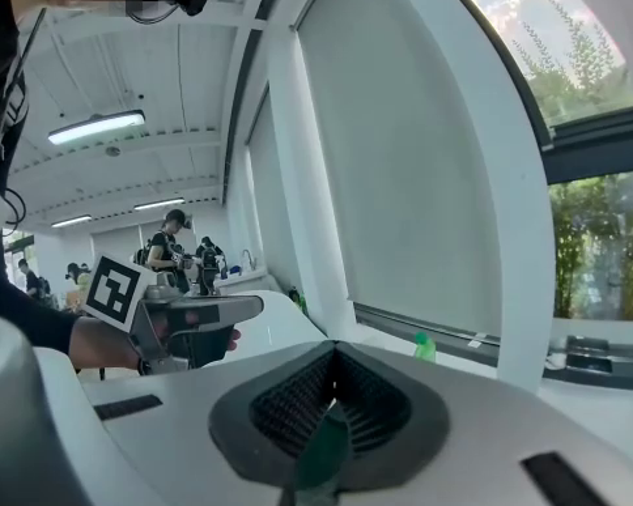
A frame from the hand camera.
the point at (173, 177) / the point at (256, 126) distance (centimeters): 258.5
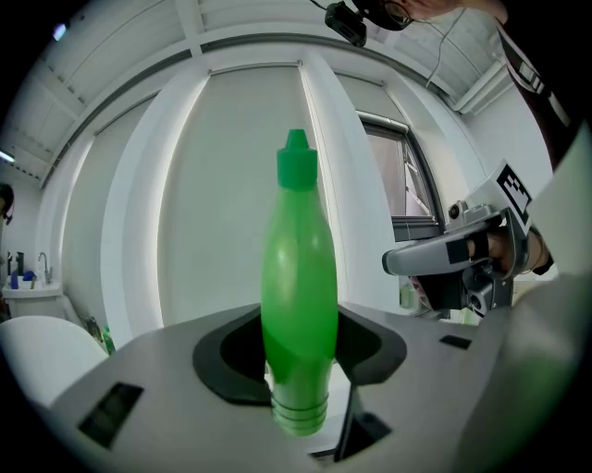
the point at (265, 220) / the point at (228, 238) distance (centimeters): 15.4
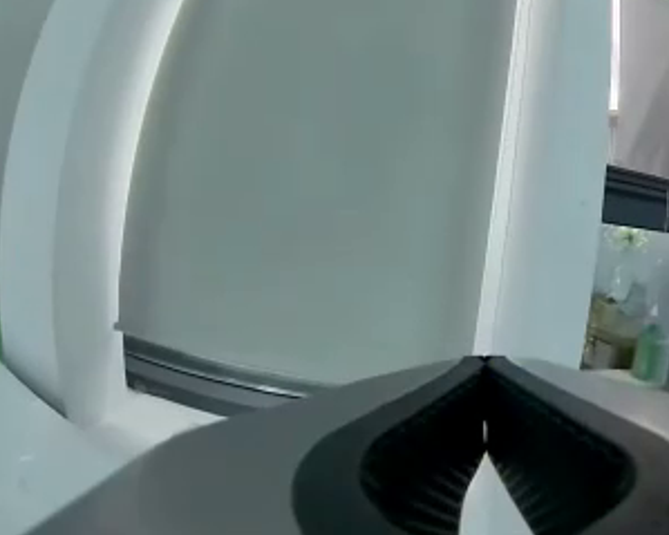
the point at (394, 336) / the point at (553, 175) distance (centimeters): 41.8
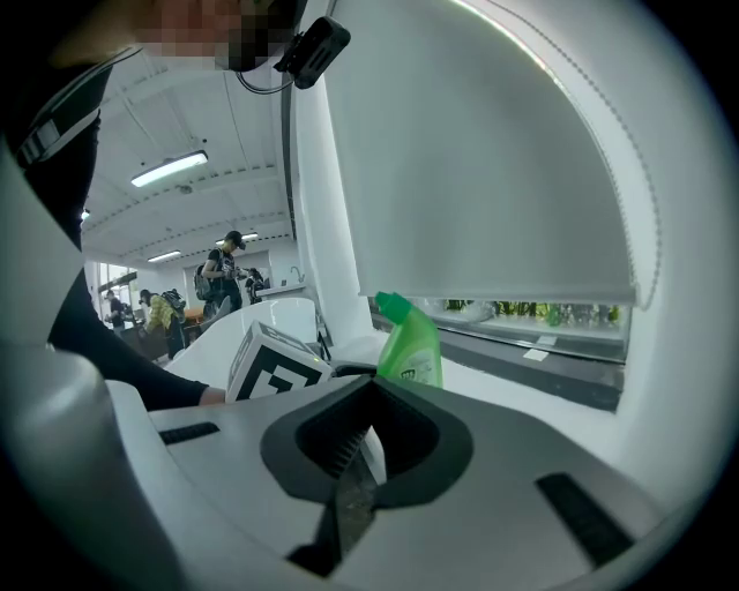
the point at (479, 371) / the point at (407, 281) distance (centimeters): 27.3
